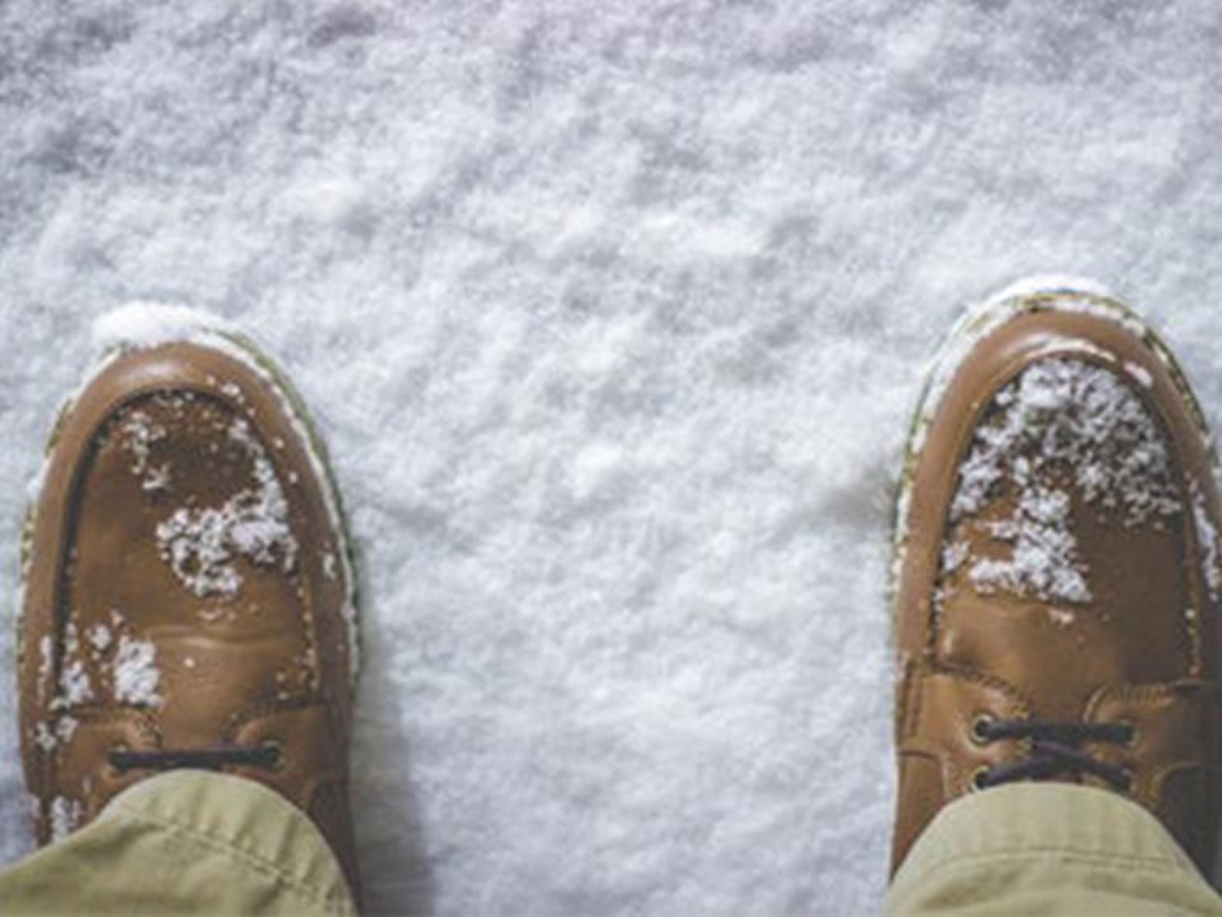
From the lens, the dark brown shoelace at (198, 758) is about 721 millimetres away.
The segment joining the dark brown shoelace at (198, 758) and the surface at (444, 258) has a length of 181 millimetres.
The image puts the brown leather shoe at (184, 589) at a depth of 735 millimetres.
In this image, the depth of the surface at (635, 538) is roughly 759 millimetres.
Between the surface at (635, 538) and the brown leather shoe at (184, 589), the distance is 149 millimetres.
